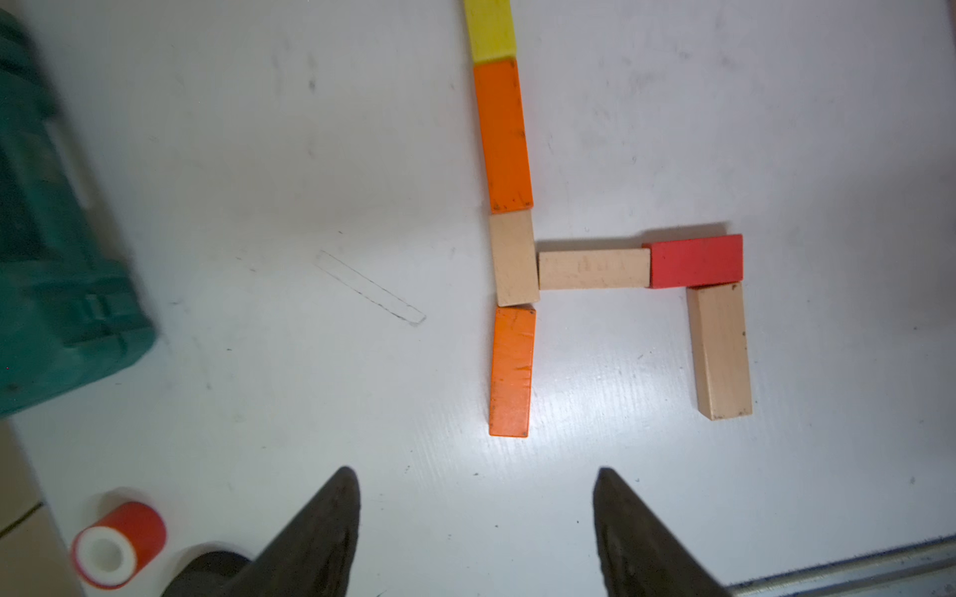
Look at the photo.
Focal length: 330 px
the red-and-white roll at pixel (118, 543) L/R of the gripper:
left
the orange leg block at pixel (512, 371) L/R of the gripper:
right
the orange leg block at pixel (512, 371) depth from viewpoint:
9 inches
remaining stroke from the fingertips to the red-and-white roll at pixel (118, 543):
3 inches
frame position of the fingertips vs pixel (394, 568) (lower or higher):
higher
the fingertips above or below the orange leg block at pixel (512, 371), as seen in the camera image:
below
